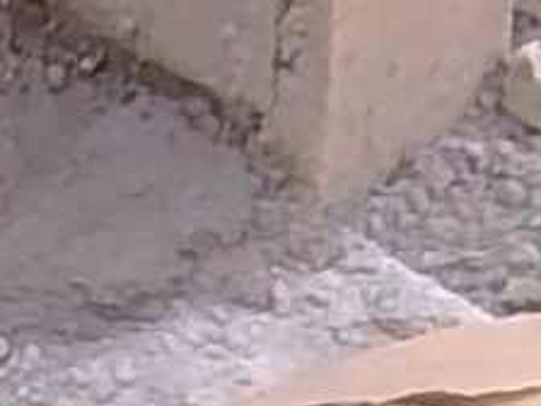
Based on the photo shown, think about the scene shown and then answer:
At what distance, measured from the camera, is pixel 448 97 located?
654 millimetres

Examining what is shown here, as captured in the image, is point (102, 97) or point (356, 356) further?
point (102, 97)

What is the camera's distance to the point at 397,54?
0.601m

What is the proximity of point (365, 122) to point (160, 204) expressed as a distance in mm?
85

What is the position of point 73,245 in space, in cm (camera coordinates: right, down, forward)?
(-7.4, 1.6, 58.3)

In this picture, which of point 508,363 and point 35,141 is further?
point 35,141

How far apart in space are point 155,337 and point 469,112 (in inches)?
7.19

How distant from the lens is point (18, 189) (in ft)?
2.013

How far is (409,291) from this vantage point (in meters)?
0.583

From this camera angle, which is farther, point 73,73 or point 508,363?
point 73,73

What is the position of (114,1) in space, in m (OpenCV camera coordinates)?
(-0.062, -0.081, 0.628)

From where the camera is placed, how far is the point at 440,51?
62.9 cm

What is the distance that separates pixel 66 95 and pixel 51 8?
3.7 cm

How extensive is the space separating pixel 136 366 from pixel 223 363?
0.031 metres

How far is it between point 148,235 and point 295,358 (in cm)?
7.3

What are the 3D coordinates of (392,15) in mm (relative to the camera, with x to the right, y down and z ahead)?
(44, -68, 582)

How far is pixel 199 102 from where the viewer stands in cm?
63.0

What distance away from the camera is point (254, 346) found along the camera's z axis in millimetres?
567

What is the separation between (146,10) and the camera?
2.036 feet

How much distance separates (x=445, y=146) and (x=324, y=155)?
0.075m

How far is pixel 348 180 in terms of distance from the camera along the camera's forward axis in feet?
2.028
